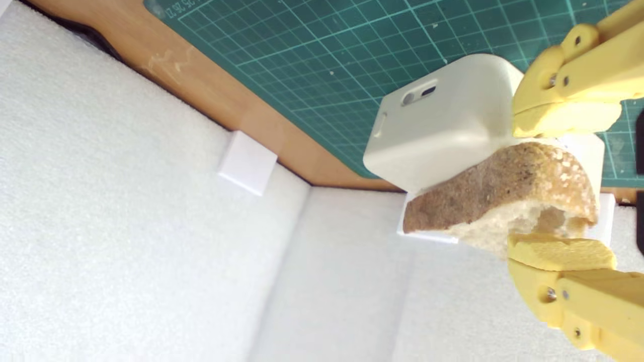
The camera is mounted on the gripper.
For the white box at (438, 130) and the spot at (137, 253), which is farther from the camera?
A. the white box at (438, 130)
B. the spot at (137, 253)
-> B.
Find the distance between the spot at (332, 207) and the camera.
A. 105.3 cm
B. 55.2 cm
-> B.
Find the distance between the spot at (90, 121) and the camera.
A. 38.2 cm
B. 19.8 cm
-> A.
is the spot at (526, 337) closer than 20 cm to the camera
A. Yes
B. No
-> B.
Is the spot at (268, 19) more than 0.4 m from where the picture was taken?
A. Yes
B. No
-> B.
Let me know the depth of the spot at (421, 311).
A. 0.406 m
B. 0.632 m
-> A.
